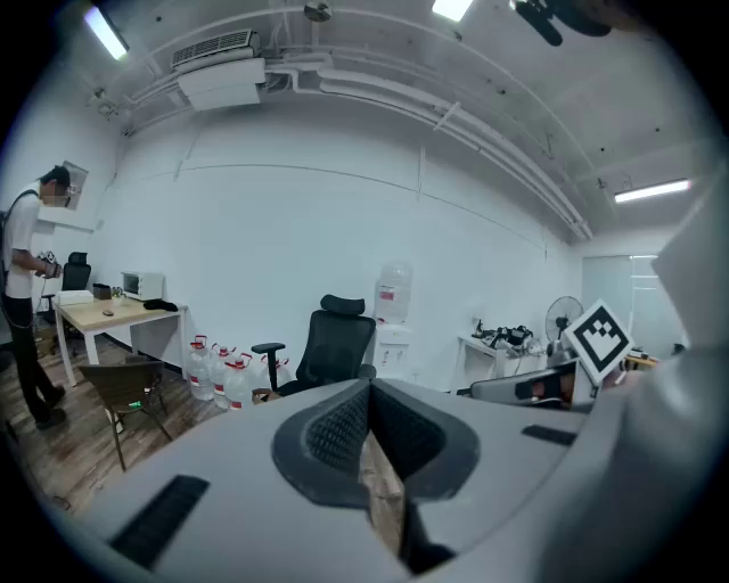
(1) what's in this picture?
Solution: A fisheye view over a gripper of a white-walled room with desks, chairs, large water bottles, a fan and a person standing on the left.
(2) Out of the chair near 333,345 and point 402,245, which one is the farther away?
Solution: point 402,245
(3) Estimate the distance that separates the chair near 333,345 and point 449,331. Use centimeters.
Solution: 117
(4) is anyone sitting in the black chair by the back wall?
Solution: no, it's empty
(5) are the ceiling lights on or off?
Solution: on
